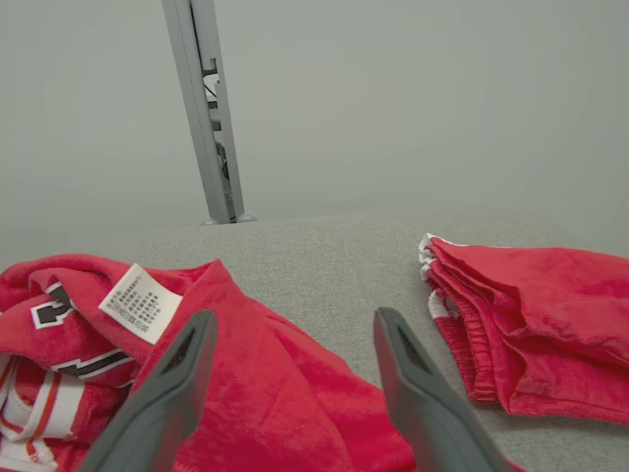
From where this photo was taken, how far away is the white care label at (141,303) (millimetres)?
Around 175 millimetres.
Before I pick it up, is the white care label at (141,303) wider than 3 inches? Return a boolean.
False
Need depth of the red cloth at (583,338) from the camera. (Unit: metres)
Around 0.196 metres.
